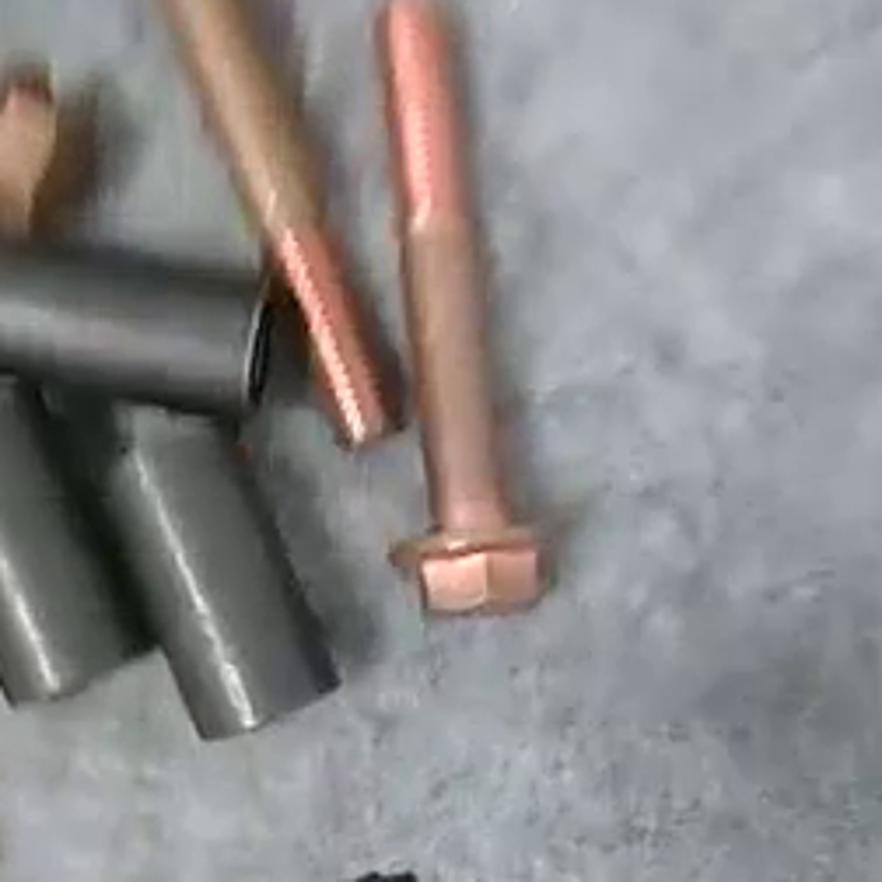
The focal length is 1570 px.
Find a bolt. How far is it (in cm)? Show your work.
Location: (442, 299)
Edge pixels: (452, 28), (472, 615)
Size in the image = sqrt((472 - 452)^2 + (615 - 28)^2) = 587 px
Actual size: about 7.6 cm
Distance = focal length * actual size / size in the image = 1570 * 7.6 / 587 = 20.3 cm
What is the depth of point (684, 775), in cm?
20.4
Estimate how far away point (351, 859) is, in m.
0.200
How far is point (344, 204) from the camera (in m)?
0.198
